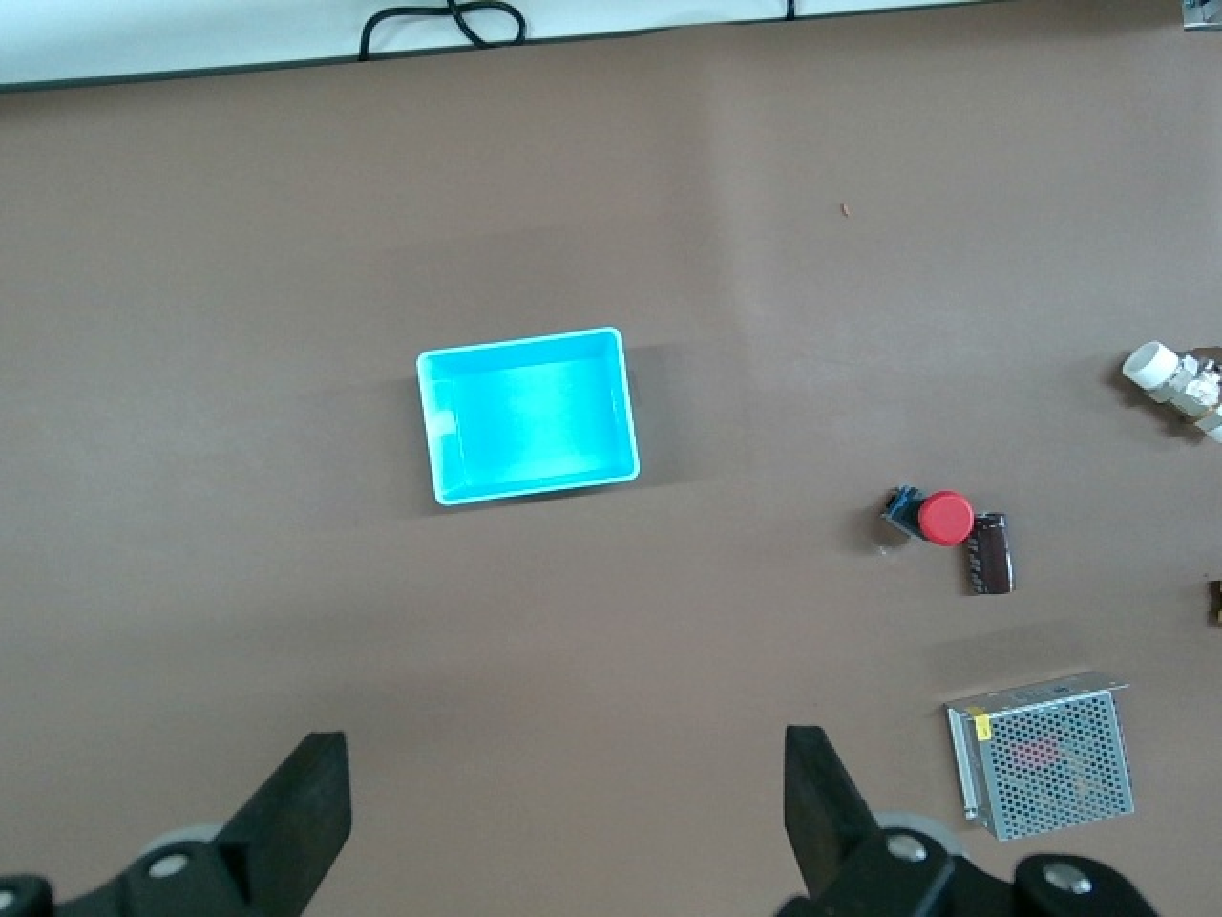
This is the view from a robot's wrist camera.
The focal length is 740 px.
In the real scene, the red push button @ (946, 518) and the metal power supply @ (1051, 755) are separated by 217 mm, point to point.
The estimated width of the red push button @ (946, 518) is 38 mm.
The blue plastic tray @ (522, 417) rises 51 mm from the table.
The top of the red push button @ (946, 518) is 76 mm above the table.
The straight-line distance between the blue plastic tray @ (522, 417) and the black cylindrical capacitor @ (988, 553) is 380 mm.
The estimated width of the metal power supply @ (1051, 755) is 125 mm.
